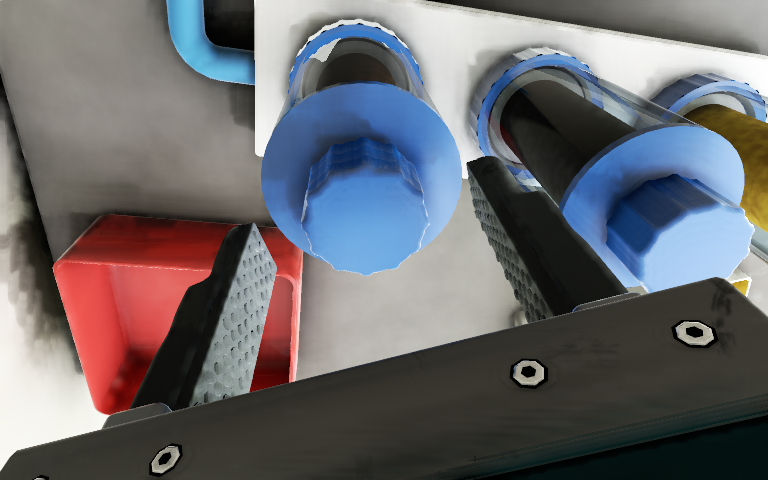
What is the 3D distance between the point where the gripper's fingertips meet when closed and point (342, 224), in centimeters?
1.0

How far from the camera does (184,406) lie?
8.9 cm

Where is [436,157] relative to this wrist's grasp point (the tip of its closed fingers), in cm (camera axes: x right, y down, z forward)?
(2.5, -2.3, 1.3)

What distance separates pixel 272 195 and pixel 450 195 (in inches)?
2.67

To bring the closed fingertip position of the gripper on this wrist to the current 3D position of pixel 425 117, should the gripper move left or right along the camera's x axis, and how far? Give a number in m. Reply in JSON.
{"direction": "right", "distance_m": 0.020}

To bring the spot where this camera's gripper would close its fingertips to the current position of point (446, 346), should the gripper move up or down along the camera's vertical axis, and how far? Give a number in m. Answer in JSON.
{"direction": "down", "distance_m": 0.023}

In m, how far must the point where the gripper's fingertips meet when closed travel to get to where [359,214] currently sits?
0.008

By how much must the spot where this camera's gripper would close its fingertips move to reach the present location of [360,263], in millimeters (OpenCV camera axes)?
(-2, 16, 3)

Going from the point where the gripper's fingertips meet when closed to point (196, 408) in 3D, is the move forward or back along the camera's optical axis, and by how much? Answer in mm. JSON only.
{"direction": "back", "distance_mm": 83}

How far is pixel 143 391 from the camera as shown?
9.5cm

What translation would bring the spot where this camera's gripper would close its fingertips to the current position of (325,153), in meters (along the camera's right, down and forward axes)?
(-0.015, -0.023, 0.007)

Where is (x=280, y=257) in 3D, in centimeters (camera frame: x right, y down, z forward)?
(-8.0, 1.4, 35.2)

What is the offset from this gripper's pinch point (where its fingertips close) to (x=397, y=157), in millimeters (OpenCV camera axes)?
(10, -20, -2)

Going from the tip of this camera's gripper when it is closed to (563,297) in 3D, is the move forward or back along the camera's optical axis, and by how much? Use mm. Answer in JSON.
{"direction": "back", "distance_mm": 67}

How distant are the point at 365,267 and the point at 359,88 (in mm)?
61

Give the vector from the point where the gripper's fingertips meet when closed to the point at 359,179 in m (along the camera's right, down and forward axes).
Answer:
(-0.002, -0.011, -0.014)

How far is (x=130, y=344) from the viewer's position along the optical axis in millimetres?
446

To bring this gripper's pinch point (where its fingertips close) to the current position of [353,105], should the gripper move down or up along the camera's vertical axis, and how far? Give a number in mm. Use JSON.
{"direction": "up", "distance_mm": 38}

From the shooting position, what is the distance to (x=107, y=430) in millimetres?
70

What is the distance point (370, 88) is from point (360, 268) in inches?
2.40
